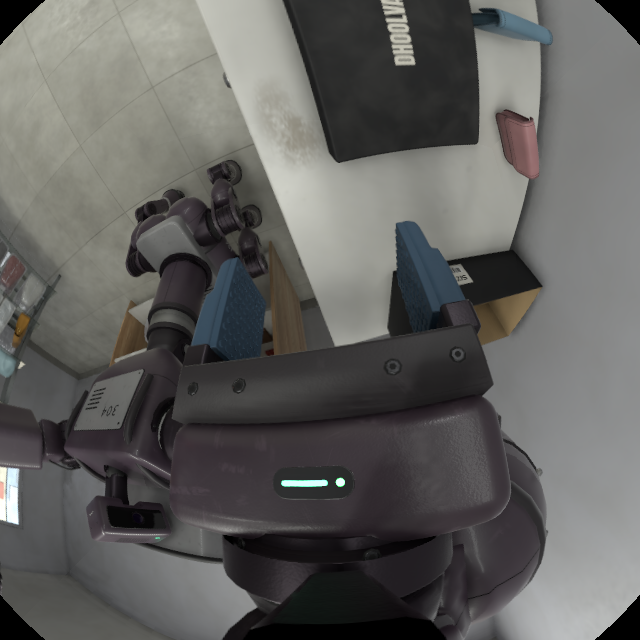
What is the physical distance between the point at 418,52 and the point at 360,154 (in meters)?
0.146

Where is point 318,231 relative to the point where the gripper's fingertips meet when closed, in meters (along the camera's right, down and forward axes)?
(-0.003, -0.104, 0.234)

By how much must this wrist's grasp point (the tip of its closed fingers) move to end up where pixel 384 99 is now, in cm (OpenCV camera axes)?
(6.7, -20.4, 6.2)

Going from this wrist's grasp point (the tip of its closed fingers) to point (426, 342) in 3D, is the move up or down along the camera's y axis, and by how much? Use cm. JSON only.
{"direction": "down", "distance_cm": 3.4}

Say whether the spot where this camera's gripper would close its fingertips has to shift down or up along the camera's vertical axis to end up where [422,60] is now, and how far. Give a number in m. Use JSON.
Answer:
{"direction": "up", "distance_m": 0.244}

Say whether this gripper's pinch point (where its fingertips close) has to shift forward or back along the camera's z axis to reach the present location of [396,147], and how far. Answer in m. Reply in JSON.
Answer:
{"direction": "forward", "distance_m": 0.110}

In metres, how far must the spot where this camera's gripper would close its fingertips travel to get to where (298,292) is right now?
1.710

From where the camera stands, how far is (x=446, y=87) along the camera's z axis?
6.84 inches

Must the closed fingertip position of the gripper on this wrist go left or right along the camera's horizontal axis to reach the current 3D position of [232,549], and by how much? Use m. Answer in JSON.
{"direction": "left", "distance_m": 0.022}

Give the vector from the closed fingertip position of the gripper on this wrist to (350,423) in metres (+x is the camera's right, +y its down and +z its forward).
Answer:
(0.006, 0.052, -0.071)

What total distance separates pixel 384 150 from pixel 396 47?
12.8cm

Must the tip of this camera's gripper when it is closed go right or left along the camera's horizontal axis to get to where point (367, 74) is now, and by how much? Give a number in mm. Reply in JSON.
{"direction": "right", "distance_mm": 46}

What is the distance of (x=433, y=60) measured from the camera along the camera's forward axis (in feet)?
0.485

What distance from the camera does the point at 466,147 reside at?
0.265 metres

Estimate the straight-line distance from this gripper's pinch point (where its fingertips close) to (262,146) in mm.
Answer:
225

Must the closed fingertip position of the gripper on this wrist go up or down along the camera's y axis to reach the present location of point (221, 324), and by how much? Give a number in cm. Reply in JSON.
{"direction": "down", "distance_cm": 2.9}

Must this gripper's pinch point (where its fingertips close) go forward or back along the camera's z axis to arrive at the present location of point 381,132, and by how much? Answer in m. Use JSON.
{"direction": "forward", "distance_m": 0.094}

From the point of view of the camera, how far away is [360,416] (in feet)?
0.195

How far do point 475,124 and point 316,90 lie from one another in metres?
0.201

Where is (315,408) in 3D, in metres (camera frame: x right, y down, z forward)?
(-0.001, 0.022, 0.061)
